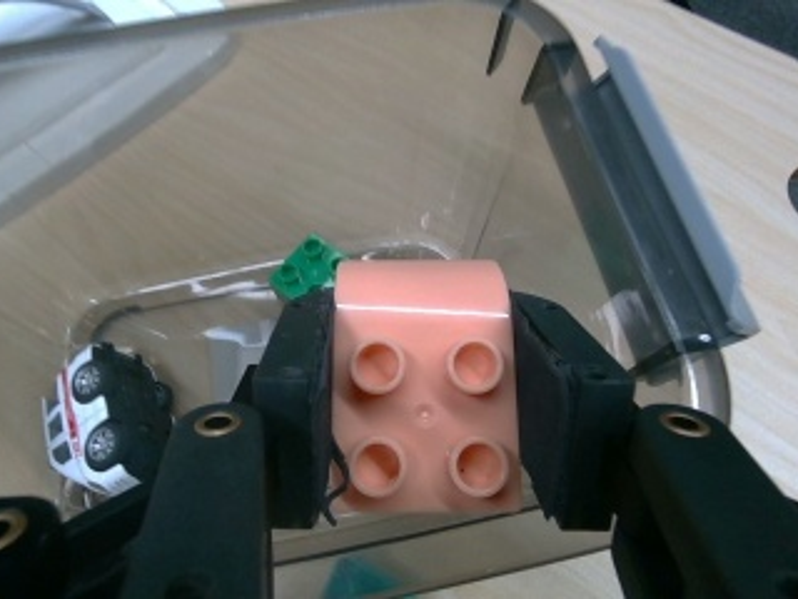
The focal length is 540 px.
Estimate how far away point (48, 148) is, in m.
0.193
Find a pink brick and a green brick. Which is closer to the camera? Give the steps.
Pink brick: at (420, 385), depth ≈ 9.7 cm
Green brick: at (305, 265), depth ≈ 25.0 cm
Compare the depths: 9.7 < 25.0
Closer to the camera: pink brick
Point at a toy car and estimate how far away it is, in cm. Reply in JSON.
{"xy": [100, 415], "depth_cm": 19.9}
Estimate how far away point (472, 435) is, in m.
0.096
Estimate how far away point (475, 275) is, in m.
0.108
